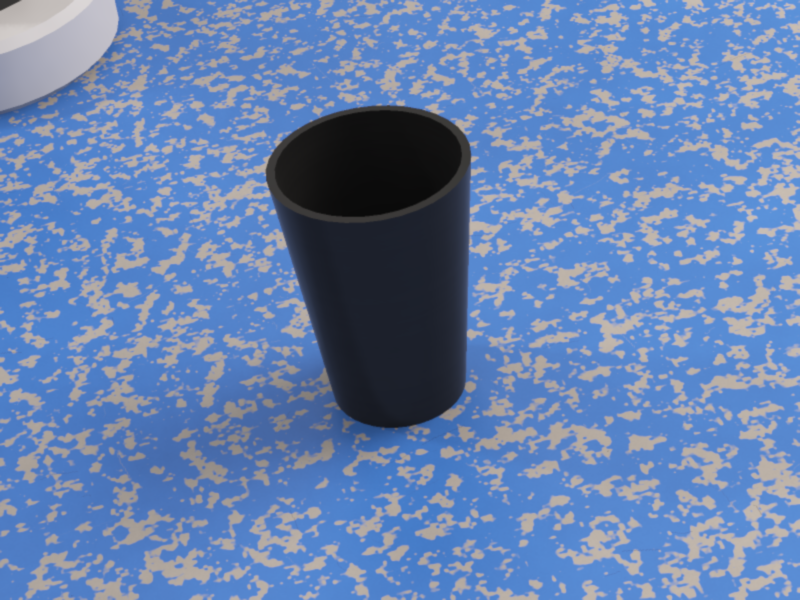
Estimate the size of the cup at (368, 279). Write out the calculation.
Physical size ≈ 11.0 cm
Opposite edges: (368, 106), (368, 424)
Size in the image = 424 − 106 = 318 px
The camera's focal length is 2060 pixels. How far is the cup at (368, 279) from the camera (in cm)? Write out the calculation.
Depth = focal length × physical size ÷ size in the image = 2060 × 11.0 ÷ 318 = 71.3 cm
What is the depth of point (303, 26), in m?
0.940
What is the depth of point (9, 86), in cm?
89.7
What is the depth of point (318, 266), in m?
0.669
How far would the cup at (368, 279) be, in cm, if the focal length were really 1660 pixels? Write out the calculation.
Depth = focal length × physical size ÷ size in the image = 1660 × 11.0 ÷ 318 = 57.4 cm
